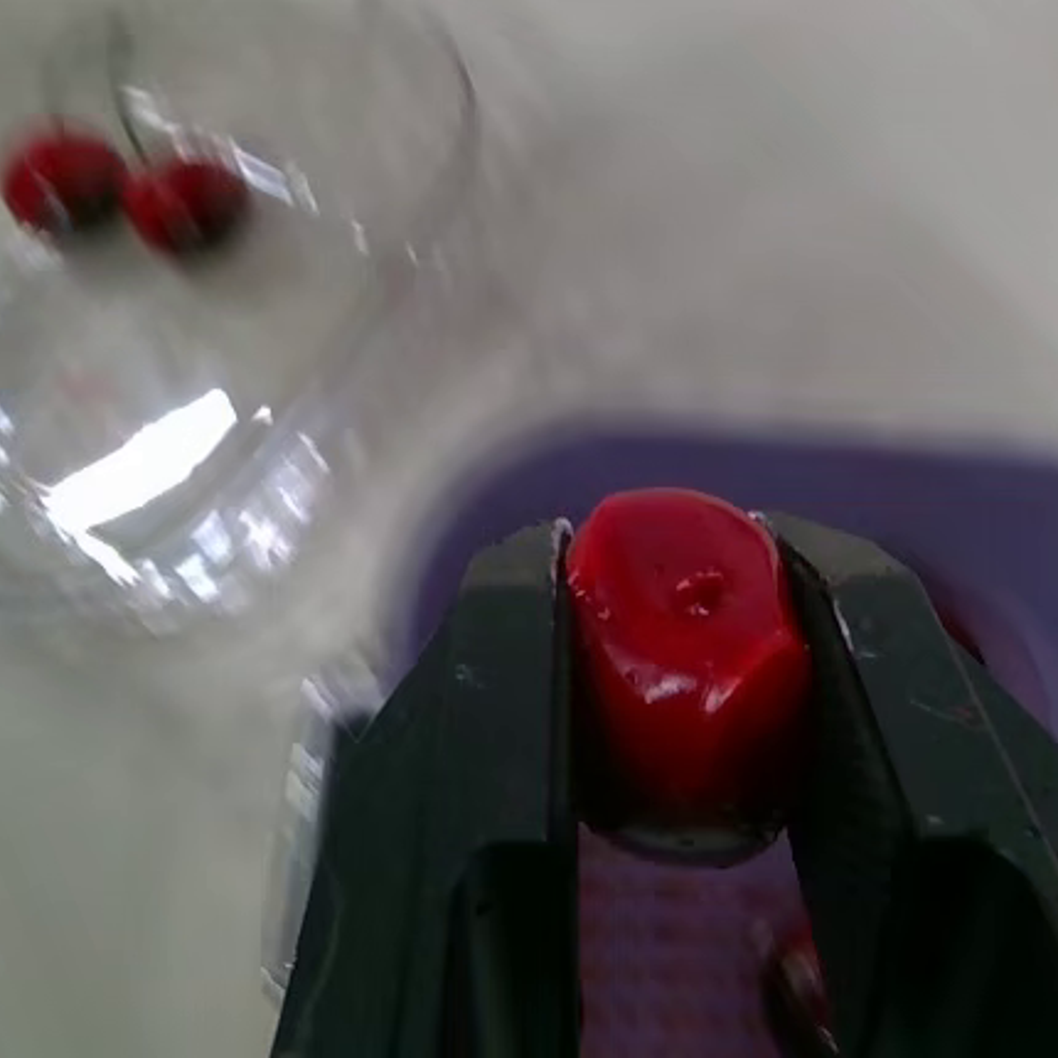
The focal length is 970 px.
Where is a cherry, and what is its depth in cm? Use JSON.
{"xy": [690, 665], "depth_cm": 7.2}
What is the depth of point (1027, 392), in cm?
25.2
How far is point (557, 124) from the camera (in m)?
0.280
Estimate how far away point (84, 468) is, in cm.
24.7
